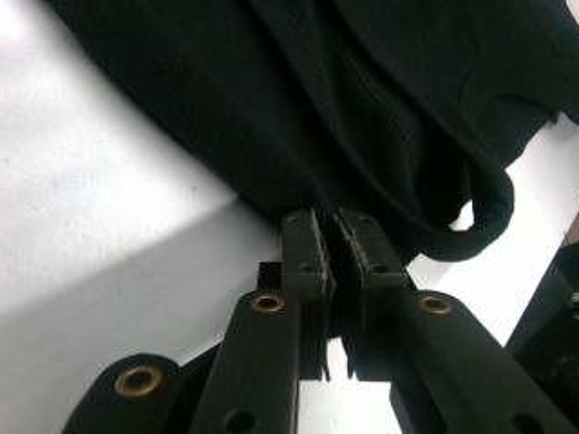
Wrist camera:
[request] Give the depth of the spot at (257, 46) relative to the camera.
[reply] 12.2 centimetres, roughly.
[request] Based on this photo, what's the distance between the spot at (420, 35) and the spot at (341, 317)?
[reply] roughly 15.7 centimetres
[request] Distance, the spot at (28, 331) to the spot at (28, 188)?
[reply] ~3.4 centimetres
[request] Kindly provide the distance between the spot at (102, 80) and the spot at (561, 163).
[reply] Looks like 27.1 centimetres.
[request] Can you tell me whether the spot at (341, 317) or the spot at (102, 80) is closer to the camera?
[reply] The nearer one is the spot at (341, 317).
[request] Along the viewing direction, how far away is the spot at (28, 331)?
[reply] Close to 8.9 centimetres.
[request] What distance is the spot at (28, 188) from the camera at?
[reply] About 9.5 centimetres from the camera.
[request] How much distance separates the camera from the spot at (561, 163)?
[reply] It's roughly 25.3 centimetres from the lens.
